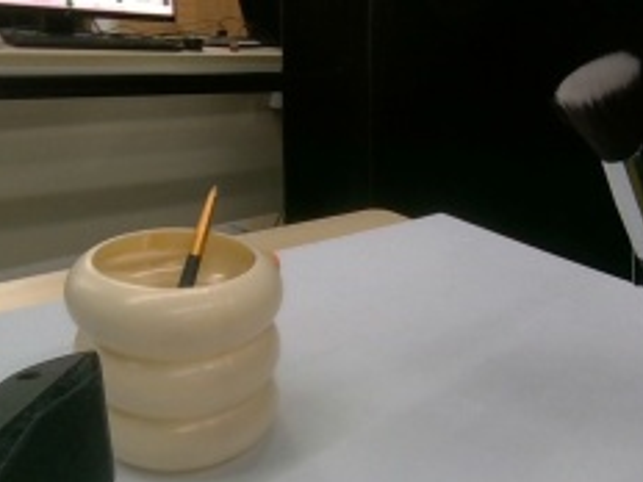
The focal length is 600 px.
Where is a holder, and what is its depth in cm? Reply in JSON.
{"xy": [173, 344], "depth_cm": 26.1}
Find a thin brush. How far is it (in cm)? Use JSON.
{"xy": [198, 239], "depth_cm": 31.8}
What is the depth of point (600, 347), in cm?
45.6
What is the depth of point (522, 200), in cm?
122.3
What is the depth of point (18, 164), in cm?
143.2
